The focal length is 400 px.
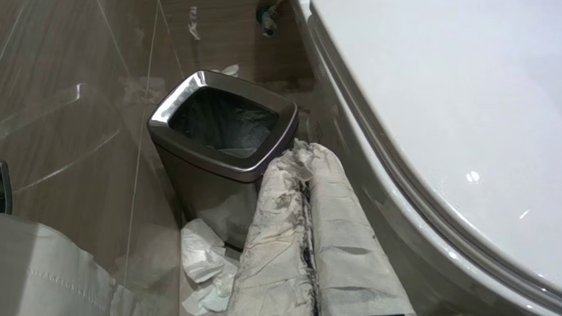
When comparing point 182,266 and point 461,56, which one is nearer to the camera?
point 461,56

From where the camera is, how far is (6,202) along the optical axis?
187 mm

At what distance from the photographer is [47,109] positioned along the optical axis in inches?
13.88

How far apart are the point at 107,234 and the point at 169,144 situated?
0.692 ft

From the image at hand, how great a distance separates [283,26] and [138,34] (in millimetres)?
404

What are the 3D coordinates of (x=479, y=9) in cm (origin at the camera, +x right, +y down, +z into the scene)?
(25.7, -19.2, 54.6)

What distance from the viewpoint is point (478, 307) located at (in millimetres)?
397

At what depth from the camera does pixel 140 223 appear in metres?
0.586

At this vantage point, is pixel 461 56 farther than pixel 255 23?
No

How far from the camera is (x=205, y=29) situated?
3.369ft

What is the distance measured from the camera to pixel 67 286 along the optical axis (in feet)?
0.613

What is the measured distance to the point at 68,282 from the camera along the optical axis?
0.188 m

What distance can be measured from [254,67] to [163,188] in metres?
0.505

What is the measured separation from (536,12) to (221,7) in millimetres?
668

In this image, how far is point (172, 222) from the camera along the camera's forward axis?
0.783 m

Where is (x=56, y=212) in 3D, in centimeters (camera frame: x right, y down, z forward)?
(-19.6, 4.7, 34.4)

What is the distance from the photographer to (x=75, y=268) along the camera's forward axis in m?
0.197

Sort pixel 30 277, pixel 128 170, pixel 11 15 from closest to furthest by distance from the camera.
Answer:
pixel 30 277
pixel 11 15
pixel 128 170

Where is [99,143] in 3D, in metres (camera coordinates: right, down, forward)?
(-0.212, -0.017, 0.469)

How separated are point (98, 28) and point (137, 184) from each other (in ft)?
0.727

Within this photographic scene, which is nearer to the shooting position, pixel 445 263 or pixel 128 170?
pixel 445 263

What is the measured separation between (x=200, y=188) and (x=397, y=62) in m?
0.374

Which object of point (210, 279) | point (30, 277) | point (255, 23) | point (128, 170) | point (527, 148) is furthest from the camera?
point (255, 23)
